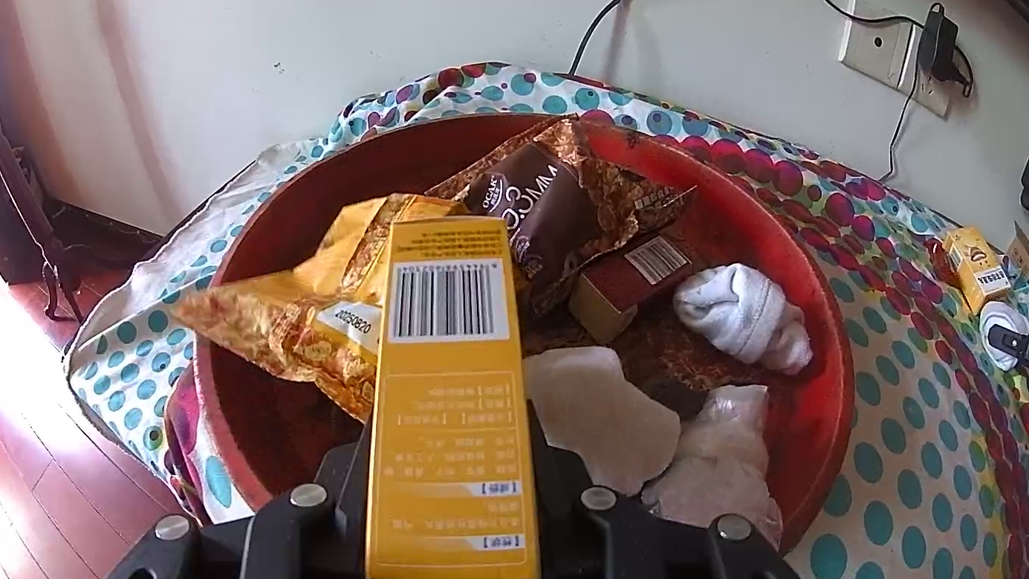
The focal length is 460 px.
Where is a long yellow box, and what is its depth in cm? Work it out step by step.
Pixel: (449, 383)
Edge pixels: (374, 400), (526, 400)
Size in the image = 526 - 374 = 152 px
True size ≈ 2.9 cm
Distance = focal length * true size / size in the image = 460 * 2.9 / 152 = 8.8 cm
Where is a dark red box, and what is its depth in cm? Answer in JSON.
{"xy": [631, 281], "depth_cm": 20.5}
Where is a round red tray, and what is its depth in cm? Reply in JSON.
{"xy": [824, 295], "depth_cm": 18.2}
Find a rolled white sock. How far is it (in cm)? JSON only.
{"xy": [743, 313], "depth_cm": 17.6}
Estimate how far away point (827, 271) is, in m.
0.25
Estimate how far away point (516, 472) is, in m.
0.07
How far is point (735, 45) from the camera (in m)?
0.36
